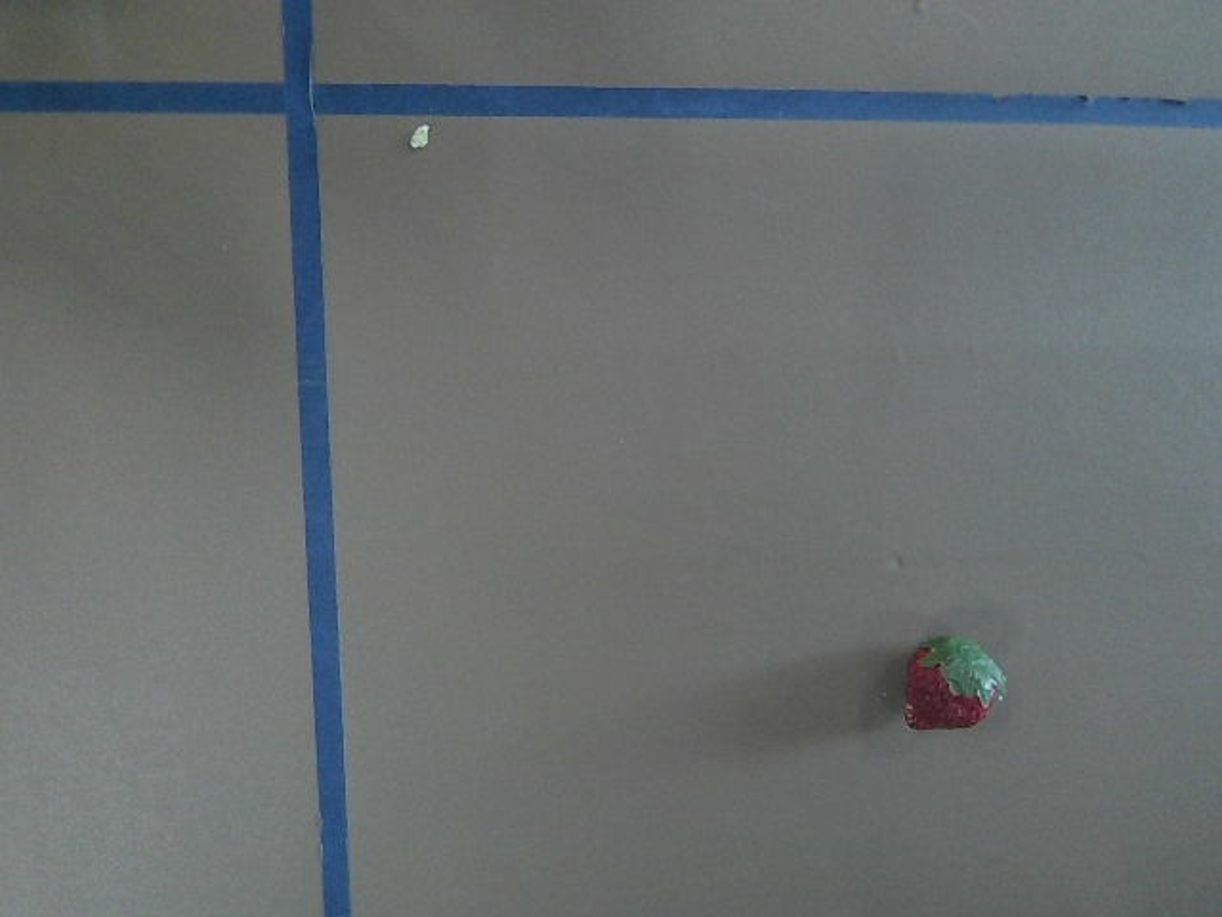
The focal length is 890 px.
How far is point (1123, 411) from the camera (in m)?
0.320
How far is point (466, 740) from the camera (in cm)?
32.1
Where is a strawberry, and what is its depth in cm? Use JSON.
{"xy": [957, 682], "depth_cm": 30.2}
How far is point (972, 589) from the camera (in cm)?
32.5
